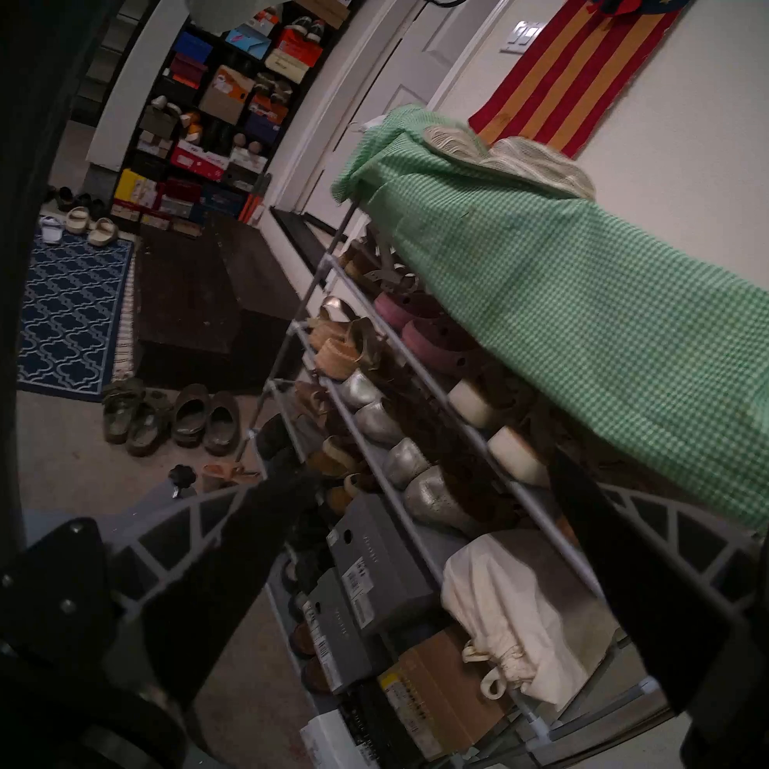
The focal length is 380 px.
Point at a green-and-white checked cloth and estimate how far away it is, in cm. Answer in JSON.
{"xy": [687, 367], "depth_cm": 29.9}
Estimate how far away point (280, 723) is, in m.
0.61
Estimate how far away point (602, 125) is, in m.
0.72
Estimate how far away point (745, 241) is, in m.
0.53
